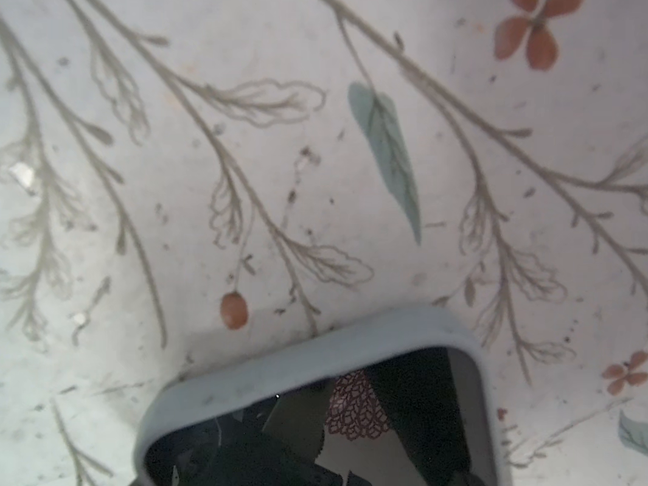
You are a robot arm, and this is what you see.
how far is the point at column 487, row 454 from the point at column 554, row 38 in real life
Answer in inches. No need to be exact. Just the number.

3

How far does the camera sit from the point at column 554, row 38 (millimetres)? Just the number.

66

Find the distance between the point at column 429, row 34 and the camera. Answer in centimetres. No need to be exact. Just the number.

6

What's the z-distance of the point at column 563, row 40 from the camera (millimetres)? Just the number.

67

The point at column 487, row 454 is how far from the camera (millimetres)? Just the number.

95

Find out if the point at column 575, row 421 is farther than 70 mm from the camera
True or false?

True.

